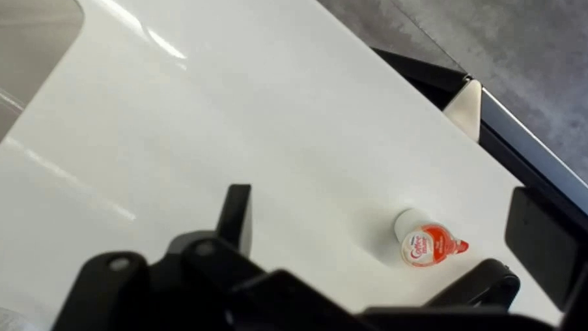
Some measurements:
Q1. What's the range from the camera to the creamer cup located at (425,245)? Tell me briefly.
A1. About 0.316 metres.

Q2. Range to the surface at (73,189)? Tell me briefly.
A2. 0.299 metres, roughly.

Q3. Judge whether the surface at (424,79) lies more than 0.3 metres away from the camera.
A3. yes

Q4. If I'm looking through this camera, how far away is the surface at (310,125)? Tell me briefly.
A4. Somewhere near 0.310 metres.

